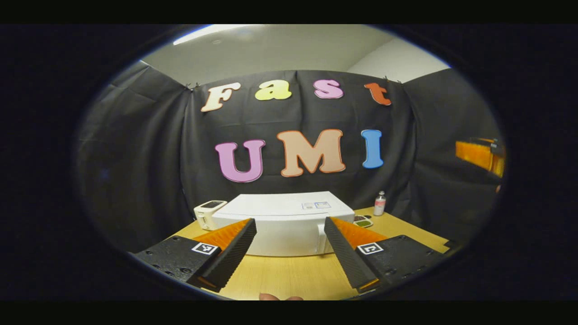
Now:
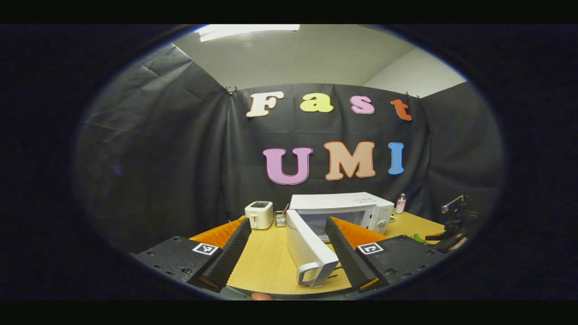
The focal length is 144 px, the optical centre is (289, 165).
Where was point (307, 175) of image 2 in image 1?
[261, 171]
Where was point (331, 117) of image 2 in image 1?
[289, 104]
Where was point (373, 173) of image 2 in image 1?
[342, 167]
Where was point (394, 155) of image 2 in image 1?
[370, 144]
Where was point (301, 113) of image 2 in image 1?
[255, 102]
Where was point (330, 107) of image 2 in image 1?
[288, 93]
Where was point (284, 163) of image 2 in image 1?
[236, 158]
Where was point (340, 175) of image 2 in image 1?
[299, 170]
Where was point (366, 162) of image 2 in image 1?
[332, 154]
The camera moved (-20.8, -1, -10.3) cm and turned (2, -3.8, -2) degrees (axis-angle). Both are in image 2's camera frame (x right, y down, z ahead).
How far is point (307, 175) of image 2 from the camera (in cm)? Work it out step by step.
Same point in image 1: (261, 171)
Lens distortion: small
Corrected for the turn = (261, 171) rotated by (-2, 3.8, 2) degrees = (270, 175)
Parallax in x = 270 - 307 = -37 px
Pixels from centre = 270 - 289 = -19 px
Depth = (focal length * move right - pixels from centre * move ahead) / parallax = (144 * (-20.8) - (-19) * (-10.3)) / (-37) = (-2995.2 - 195.7) / (-37) = -3190.9 / (-37) = 86.2 cm
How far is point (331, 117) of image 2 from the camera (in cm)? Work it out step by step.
Same point in image 1: (289, 104)
Lens distortion: too large to triangulate
Depth ~ 84.8 cm
